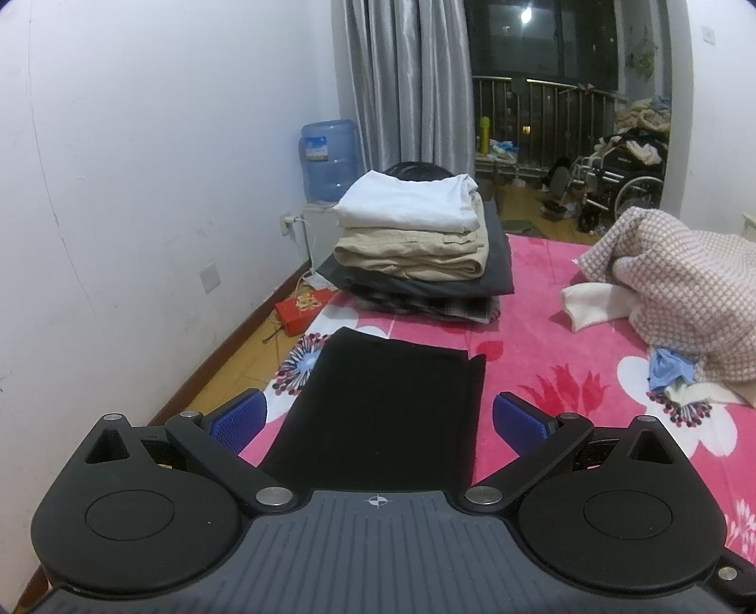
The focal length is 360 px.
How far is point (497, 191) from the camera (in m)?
2.450
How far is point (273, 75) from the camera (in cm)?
117.4
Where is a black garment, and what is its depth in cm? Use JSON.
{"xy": [384, 414], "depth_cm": 39.9}
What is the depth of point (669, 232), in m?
0.414
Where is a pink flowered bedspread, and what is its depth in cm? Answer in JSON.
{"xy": [594, 371], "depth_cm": 44.2}
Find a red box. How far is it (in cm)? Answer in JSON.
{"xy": [297, 312], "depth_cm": 137.0}
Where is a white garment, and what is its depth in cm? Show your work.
Pixel: (379, 201)
Endpoints: (341, 198), (471, 204)
Size in the image = sqrt((471 - 341)**2 + (204 - 198)**2) = 130 px
Physical size ~ 20.9 cm
Distance from the camera = focal length * physical size / size in the image = 360 * 20.9 / 130 = 57.9 cm
